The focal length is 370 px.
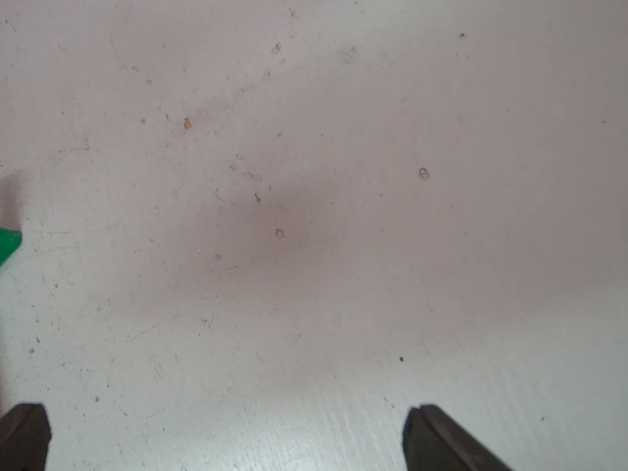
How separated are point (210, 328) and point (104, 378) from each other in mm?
61

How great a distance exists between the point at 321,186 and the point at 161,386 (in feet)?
0.42

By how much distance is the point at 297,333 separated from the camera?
0.624 feet

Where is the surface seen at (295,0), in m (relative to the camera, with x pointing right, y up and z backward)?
(-0.012, 0.126, -0.210)

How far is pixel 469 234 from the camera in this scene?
0.20 m

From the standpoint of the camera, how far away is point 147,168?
0.629ft

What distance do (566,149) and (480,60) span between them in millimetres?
58

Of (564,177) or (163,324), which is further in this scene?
(564,177)

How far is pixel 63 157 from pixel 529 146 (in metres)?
0.25

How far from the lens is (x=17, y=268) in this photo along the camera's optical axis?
179mm

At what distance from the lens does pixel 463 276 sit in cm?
20.1

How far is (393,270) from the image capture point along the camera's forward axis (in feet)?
0.65

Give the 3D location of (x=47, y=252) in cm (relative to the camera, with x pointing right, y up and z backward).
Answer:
(-14.9, -0.9, -18.2)

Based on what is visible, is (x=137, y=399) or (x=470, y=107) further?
(x=470, y=107)

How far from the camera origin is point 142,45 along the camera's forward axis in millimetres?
199

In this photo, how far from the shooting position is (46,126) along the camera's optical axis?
0.19m

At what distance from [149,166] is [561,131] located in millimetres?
212

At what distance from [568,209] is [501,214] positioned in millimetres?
30

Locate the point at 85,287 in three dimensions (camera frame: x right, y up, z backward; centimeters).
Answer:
(-12.5, -2.7, -18.2)

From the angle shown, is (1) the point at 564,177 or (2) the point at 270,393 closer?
(2) the point at 270,393

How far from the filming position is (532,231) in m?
0.21
